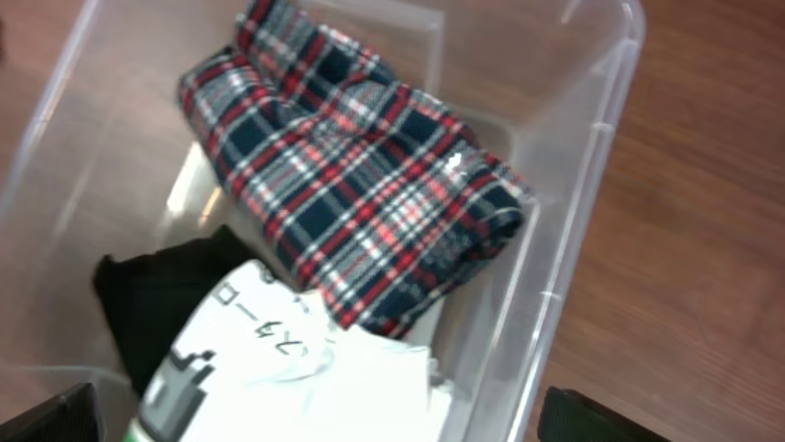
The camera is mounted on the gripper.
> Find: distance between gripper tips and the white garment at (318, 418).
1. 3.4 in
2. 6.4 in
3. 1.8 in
2
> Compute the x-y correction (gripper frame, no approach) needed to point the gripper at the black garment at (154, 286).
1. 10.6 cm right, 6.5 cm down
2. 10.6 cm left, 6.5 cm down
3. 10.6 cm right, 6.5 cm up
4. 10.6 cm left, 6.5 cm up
2
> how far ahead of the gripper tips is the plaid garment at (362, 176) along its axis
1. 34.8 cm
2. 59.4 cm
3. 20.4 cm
3
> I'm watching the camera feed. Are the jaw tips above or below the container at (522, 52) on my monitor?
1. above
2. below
2
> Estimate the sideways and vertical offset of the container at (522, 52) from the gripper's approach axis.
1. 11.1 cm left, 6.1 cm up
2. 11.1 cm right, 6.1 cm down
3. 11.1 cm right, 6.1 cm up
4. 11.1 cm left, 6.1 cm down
3
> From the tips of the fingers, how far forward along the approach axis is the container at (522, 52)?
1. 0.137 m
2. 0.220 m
2
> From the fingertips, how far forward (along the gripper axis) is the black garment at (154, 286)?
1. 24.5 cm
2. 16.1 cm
2
